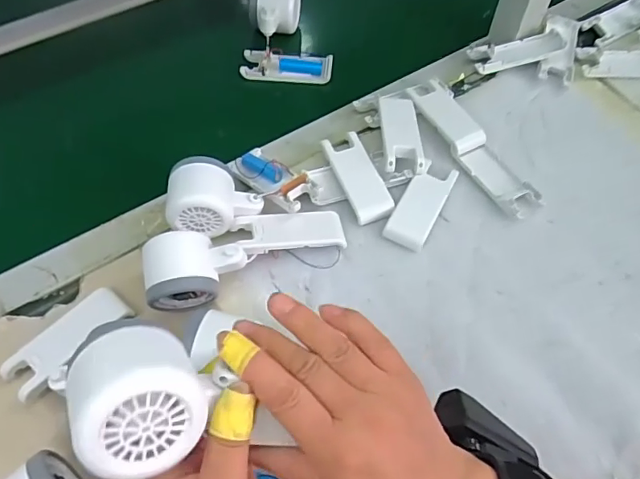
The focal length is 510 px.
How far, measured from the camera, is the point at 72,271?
464 millimetres

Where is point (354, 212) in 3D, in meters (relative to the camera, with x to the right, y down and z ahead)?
(0.033, -0.026, 0.486)

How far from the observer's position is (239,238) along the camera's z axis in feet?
1.512

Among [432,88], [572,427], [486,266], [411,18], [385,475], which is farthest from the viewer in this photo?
[411,18]

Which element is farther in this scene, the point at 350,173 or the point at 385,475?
the point at 350,173

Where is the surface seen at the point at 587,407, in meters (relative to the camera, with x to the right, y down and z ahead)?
(0.211, 0.132, 0.404)

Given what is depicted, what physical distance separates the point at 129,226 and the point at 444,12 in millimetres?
596

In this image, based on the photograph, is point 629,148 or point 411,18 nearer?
point 629,148

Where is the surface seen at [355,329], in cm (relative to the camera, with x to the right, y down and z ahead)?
(2.0, 4.9, 28.0)

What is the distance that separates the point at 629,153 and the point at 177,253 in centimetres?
43.2

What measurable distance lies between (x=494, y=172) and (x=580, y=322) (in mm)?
165

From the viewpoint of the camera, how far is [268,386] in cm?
25.5

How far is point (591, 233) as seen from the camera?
473 millimetres

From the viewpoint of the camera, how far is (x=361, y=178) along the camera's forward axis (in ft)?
1.626

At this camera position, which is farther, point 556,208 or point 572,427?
point 556,208

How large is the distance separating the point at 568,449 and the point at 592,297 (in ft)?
0.435

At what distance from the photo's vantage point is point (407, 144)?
0.504 m

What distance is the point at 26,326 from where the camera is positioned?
43.2 cm

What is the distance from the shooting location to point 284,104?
85.5cm

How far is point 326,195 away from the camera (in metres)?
0.501

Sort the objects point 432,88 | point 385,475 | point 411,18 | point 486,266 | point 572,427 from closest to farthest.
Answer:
1. point 385,475
2. point 572,427
3. point 486,266
4. point 432,88
5. point 411,18

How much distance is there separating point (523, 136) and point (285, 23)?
0.298m

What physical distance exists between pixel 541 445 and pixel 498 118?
33.0 centimetres
